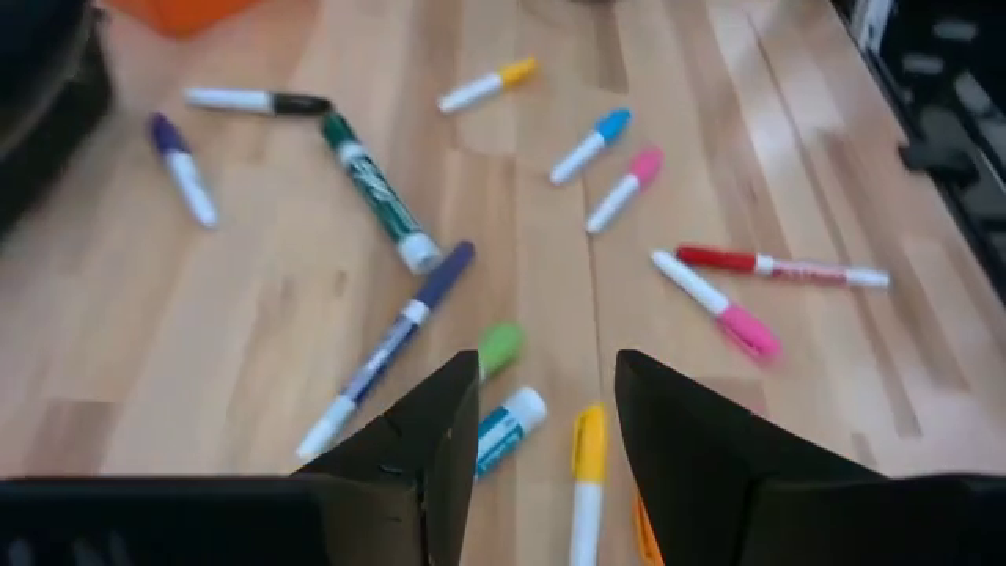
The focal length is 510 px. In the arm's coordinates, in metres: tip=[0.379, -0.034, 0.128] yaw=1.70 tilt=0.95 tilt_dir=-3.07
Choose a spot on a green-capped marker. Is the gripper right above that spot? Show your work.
Green-capped marker: at (502, 346)
Going straight down, the gripper lands at: (504, 507)
Offset right in the image ≈ -0.002 m
Offset up in the image ≈ 0.071 m
Image right, in the arm's axes = (cos(yaw), sin(yaw)) = (cos(1.70), sin(1.70)) = (-0.129, 0.992)
Image up, in the arm's axes = (-sin(yaw), cos(yaw)) = (-0.992, -0.129)
Move = offset right × image right + offset up × image up = -0.002 × (-0.129, 0.992) + 0.071 × (-0.992, -0.129) = (-0.070, -0.011) m
Target = tip + move = (0.379, -0.034) + (-0.070, -0.011) = (0.309, -0.045) m
Distance to move = √((-0.070)² + (-0.011)²) = 0.071 m
Lined up (within 0.02 m)? 0.071 ≥ 0.02, so no
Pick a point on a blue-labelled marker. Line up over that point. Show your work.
Blue-labelled marker: at (510, 431)
Going straight down, the gripper lands at: (504, 507)
Offset right in the image ≈ 0.002 m
Offset up in the image ≈ 0.029 m
Image right, in the arm's axes = (cos(yaw), sin(yaw)) = (cos(1.70), sin(1.70)) = (-0.129, 0.992)
Image up, in the arm's axes = (-sin(yaw), cos(yaw)) = (-0.992, -0.129)
Move = offset right × image right + offset up × image up = 0.002 × (-0.129, 0.992) + 0.029 × (-0.992, -0.129) = (-0.029, -0.002) m
Target = tip + move = (0.379, -0.034) + (-0.029, -0.002) = (0.350, -0.036) m
Distance to move = √((-0.029)² + (-0.002)²) = 0.029 m
Already lined up (within 0.02 m)? 0.029 ≥ 0.02, so no
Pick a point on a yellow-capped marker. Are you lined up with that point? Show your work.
Yellow-capped marker: at (587, 470)
Going straight down, the gripper lands at: (504, 507)
Offset right in the image ≈ 0.037 m
Offset up in the image ≈ 0.014 m
Image right, in the arm's axes = (cos(yaw), sin(yaw)) = (cos(1.70), sin(1.70)) = (-0.129, 0.992)
Image up, in the arm's axes = (-sin(yaw), cos(yaw)) = (-0.992, -0.129)
Move = offset right × image right + offset up × image up = 0.037 × (-0.129, 0.992) + 0.014 × (-0.992, -0.129) = (-0.019, 0.035) m
Target = tip + move = (0.379, -0.034) + (-0.019, 0.035) = (0.360, 0.001) m
Distance to move = √((-0.019)² + 0.035²) = 0.040 m
Lined up (within 0.02 m)? 0.040 ≥ 0.02, so no
